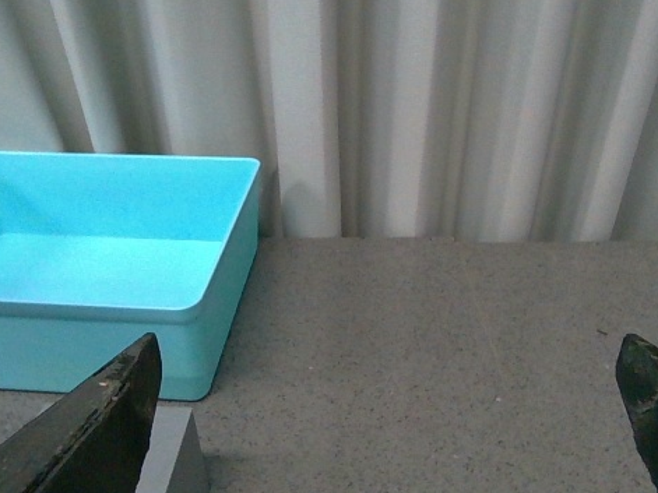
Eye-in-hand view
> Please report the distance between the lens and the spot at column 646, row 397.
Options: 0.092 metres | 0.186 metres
0.092 metres
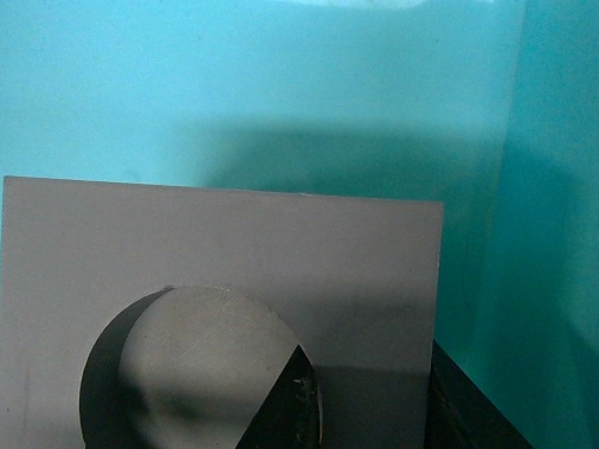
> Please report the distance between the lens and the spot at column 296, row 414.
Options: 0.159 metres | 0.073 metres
0.073 metres
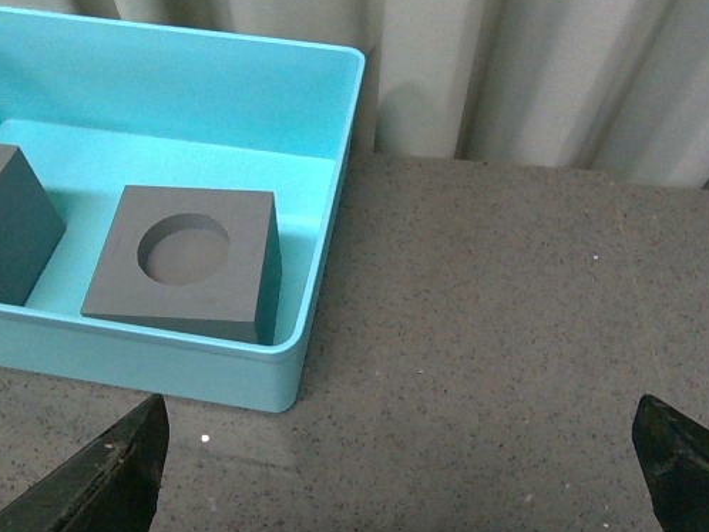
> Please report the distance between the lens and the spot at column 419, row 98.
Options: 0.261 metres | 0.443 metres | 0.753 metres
0.443 metres
